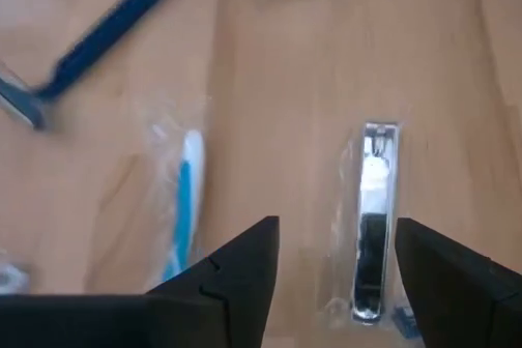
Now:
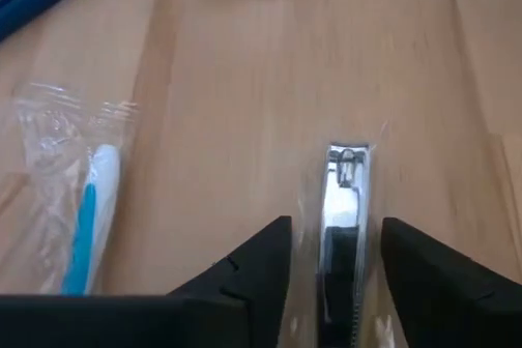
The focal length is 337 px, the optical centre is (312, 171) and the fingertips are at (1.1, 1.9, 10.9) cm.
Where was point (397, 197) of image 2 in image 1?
[423, 163]
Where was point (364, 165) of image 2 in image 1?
[393, 139]
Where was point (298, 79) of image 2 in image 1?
[338, 67]
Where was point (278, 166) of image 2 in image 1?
[323, 141]
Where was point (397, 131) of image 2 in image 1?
[422, 108]
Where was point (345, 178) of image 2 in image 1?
[378, 150]
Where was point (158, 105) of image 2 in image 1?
[227, 96]
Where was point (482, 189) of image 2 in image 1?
[497, 154]
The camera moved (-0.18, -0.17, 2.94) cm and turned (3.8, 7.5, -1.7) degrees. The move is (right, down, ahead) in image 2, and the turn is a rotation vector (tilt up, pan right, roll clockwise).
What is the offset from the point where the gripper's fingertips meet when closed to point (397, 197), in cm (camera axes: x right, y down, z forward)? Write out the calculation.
Same point in image 1: (423, 163)
Lens distortion: small
Without the rotation = (423, 163) rotated by (-3.8, -7.5, 1.7) degrees = (376, 188)
Disparity in x = 376 - 397 = -21 px
Pixels from centre = 376 - 312 = 64 px
Depth = (focal length · move right - pixels from centre · move ahead) / disparity = (337 · (-0.18) - 64 · 2.94) / (-21) = (-60.66 - 188.16) / (-21) = -248.82 / (-21) = 11.8 cm
Right of the camera = (x - centre x) · depth / focal length = (397 - 312) · 11.8 / 337 = 3.0 cm
Down from the camera = (y - centre y) · depth / focal length = (197 - 171) · 11.8 / 337 = 0.9 cm
From the fingertips = (right, down, depth) - fingertips = (3.0, 0.9, 11.8) - (1.1, 1.9, 10.9) = (1.9, -1.0, 0.9) cm
Between the fingers? maybe
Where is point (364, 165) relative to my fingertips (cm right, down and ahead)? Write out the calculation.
Same point in image 1: (393, 139)
Lens distortion: small
Without the rotation = (393, 139) rotated by (-3.8, -7.5, 1.7) degrees = (348, 164)
Disparity in x = 348 - 364 = -16 px
Pixels from centre = 348 - 312 = 36 px
Depth = (focal length · move right - pixels from centre · move ahead) / disparity = (337 · (-0.18) - 36 · 2.94) / (-16) = (-60.66 - 105.84) / (-16) = -166.5 / (-16) = 10.4 cm
Right of the camera = (x - centre x) · depth / focal length = (364 - 312) · 10.4 / 337 = 1.6 cm
Down from the camera = (y - centre y) · depth / focal length = (165 - 171) · 10.4 / 337 = -0.2 cm
From the fingertips = (right, down, depth) - fingertips = (1.6, -0.2, 10.4) - (1.1, 1.9, 10.9) = (0.5, -2.1, -0.5) cm
Between the fingers? no
